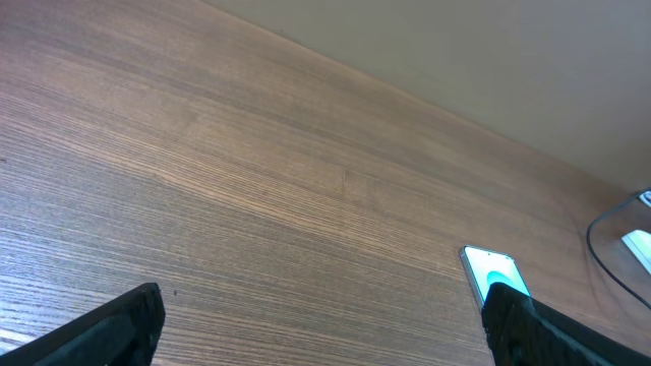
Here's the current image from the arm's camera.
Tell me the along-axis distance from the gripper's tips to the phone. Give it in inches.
7.9 inches
